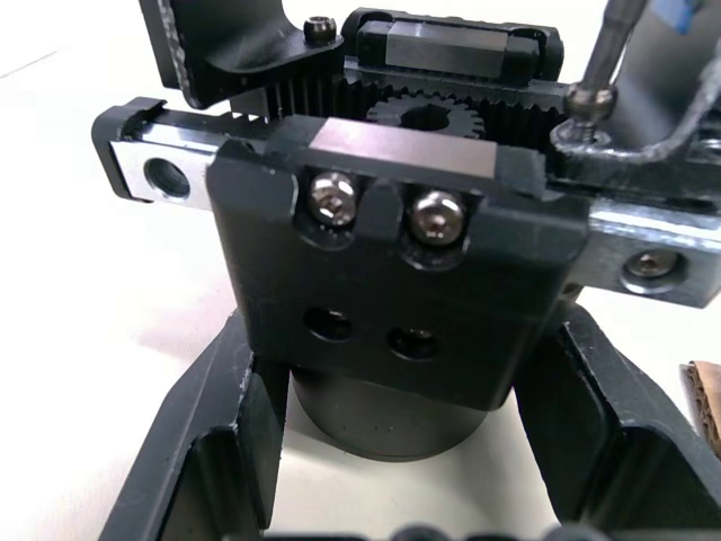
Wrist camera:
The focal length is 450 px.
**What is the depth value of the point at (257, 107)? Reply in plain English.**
The depth of the point at (257, 107) is 70 mm.

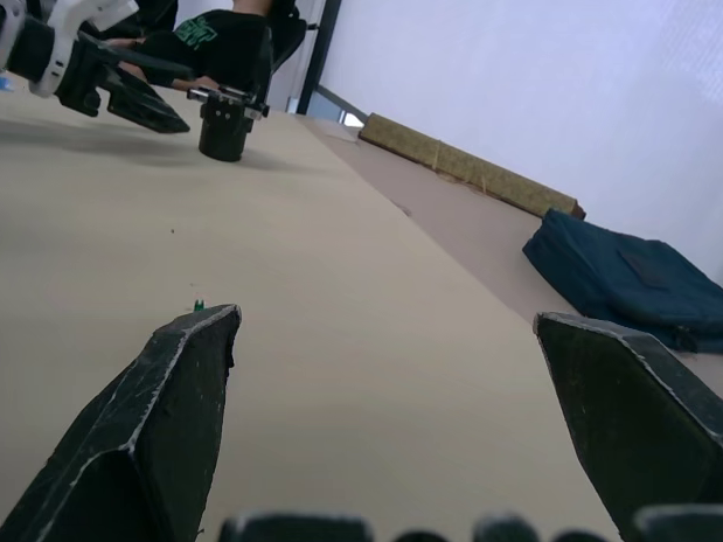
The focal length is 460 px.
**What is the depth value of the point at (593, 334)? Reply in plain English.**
The depth of the point at (593, 334) is 81 mm.

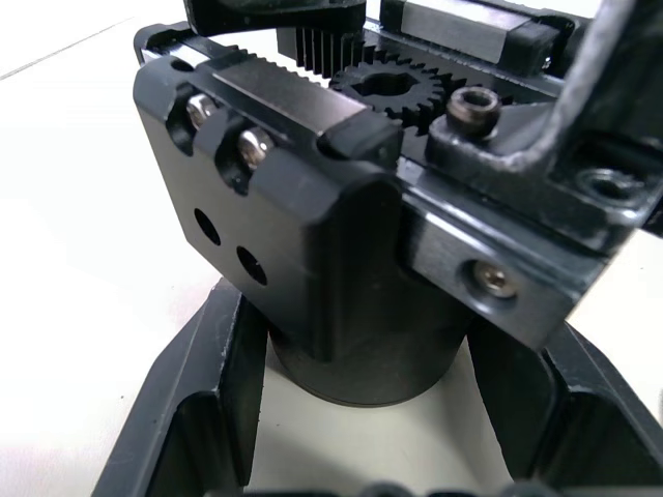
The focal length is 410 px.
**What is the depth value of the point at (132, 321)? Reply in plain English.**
The depth of the point at (132, 321) is 106 mm.

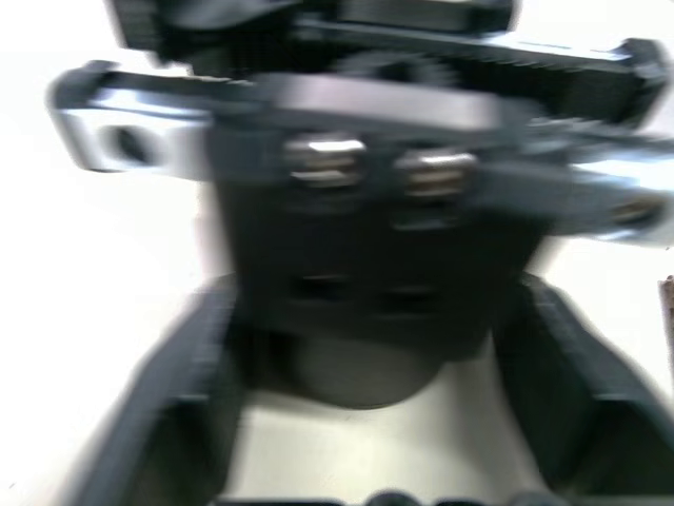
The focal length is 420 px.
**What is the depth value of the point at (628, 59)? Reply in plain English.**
The depth of the point at (628, 59) is 65 mm.

